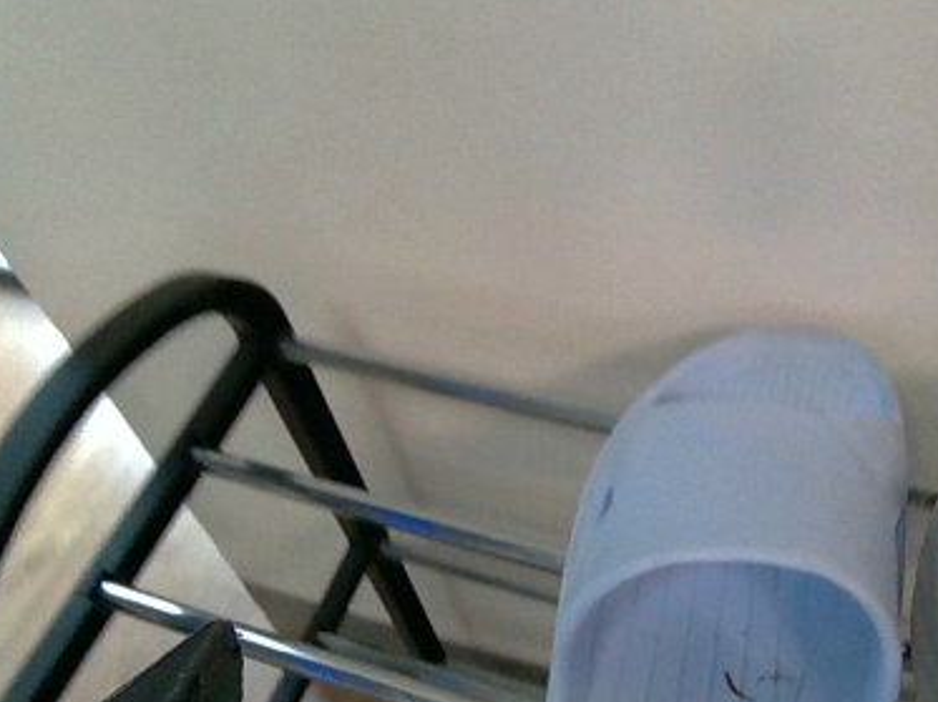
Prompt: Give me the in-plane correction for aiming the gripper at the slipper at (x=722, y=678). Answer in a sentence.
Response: Centering the claw on the slipper at (x=722, y=678) means moving it 3.4 centimetres right and 13.8 centimetres down.

